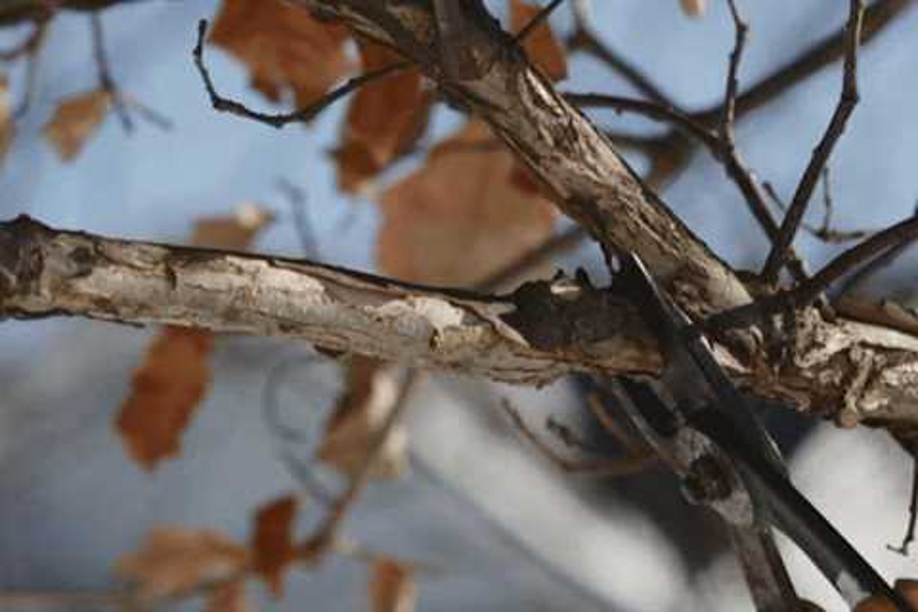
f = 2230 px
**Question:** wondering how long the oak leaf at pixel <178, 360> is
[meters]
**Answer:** roughly 0.113 m

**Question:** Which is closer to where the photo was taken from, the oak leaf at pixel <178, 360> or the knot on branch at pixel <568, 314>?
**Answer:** the knot on branch

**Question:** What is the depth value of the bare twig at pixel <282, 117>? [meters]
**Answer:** roughly 0.597 m

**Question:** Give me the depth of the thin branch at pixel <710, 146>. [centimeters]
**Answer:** roughly 67.3 cm

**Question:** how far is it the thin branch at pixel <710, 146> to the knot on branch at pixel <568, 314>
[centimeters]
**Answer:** roughly 13.1 cm

